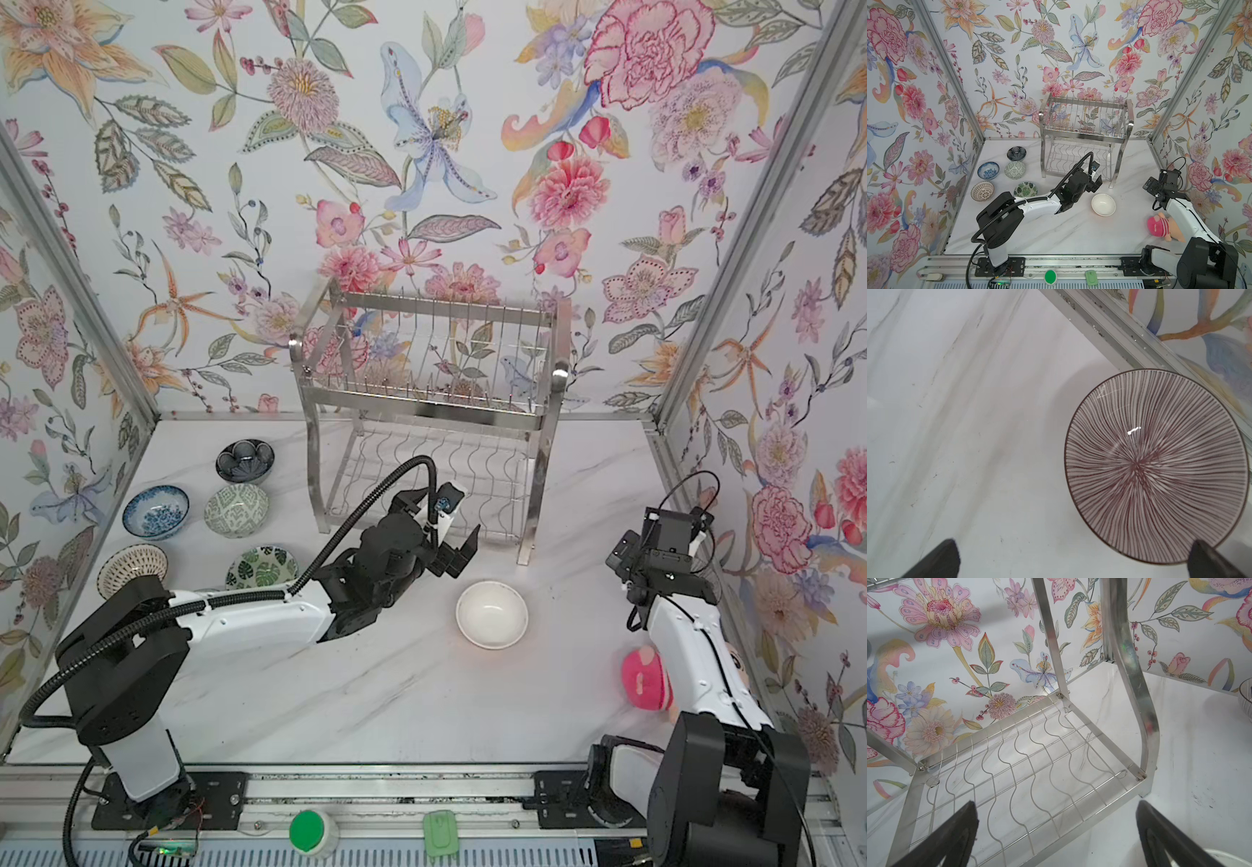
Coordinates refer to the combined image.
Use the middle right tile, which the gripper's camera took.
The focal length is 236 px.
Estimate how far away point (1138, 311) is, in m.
0.28
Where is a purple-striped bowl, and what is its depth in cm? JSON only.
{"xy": [1156, 467], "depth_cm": 18.7}
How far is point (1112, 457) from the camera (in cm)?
19.1
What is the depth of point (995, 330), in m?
0.25
